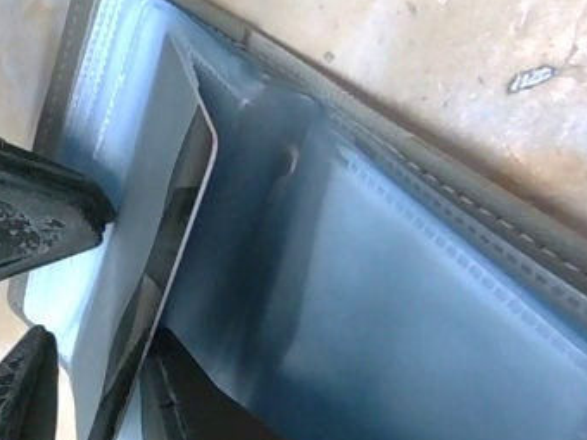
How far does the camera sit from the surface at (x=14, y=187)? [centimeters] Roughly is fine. 15 cm
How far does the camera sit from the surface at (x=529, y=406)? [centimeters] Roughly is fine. 9 cm
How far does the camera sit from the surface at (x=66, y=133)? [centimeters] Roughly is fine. 17 cm
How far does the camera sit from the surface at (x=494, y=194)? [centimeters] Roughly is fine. 11 cm
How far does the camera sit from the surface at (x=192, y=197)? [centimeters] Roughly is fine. 13 cm
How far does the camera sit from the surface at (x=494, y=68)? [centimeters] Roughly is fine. 11 cm
